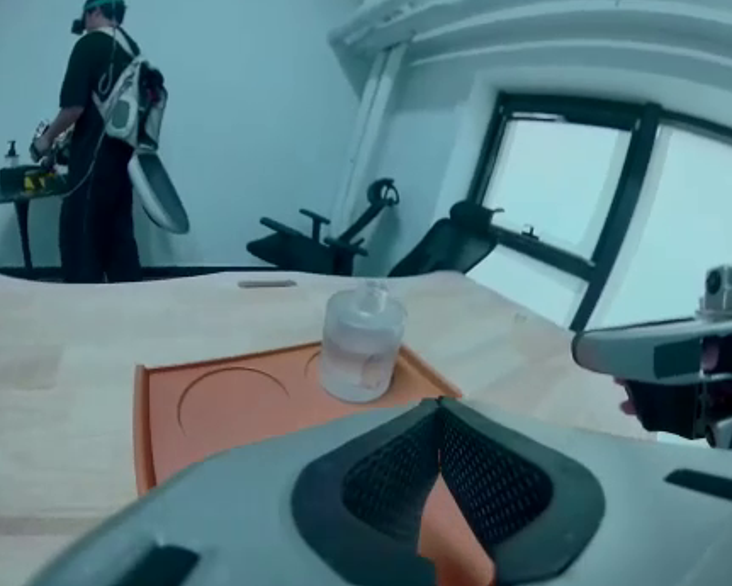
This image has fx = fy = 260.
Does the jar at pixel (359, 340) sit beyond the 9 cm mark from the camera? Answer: yes
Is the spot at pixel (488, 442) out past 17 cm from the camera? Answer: no
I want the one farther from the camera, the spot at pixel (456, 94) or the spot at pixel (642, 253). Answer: the spot at pixel (456, 94)
